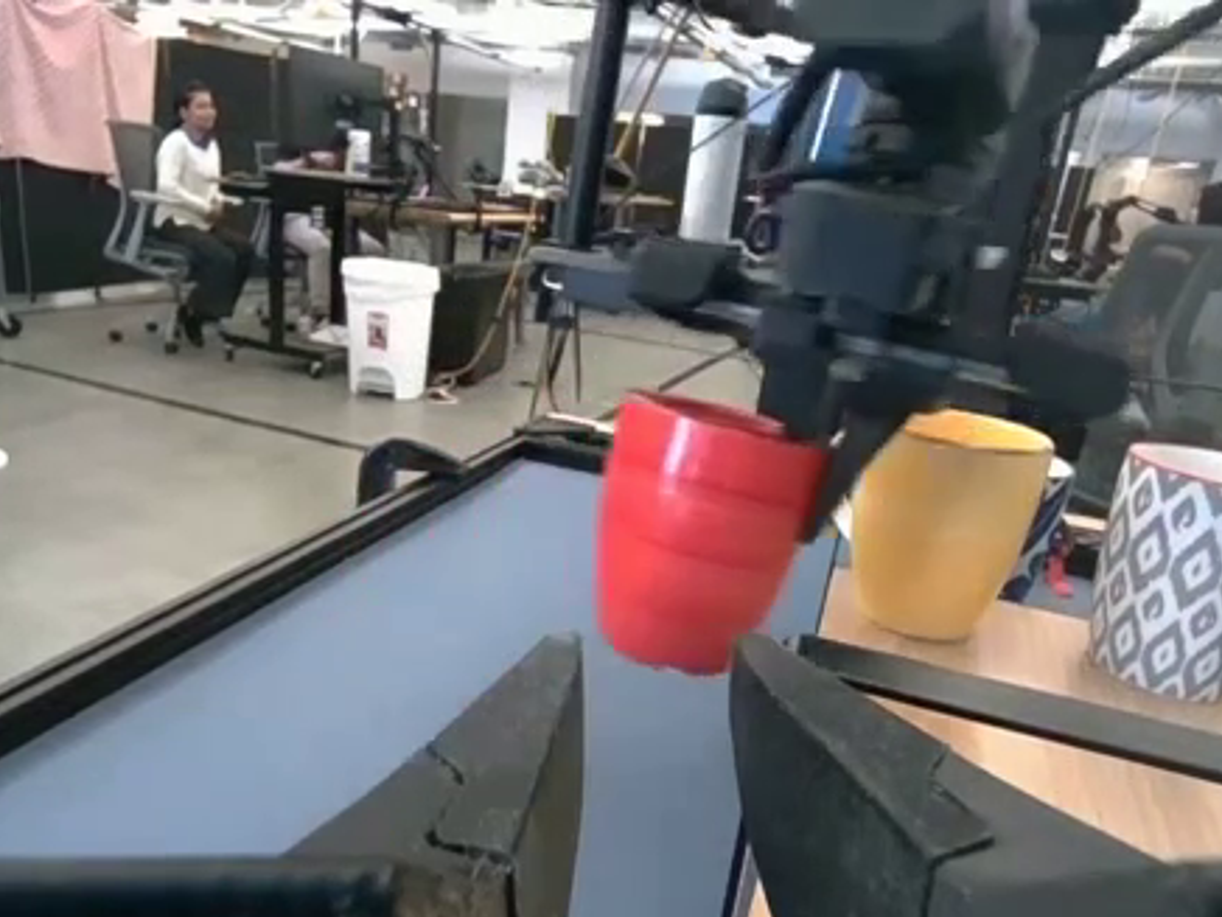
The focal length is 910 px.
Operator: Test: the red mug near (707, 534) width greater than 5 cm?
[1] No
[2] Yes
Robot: [2] Yes
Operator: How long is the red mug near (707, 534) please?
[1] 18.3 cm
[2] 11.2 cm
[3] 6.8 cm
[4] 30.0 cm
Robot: [2] 11.2 cm
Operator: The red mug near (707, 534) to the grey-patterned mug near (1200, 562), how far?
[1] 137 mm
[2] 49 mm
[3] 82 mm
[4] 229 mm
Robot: [4] 229 mm
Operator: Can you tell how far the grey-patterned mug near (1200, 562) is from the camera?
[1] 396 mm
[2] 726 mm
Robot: [1] 396 mm
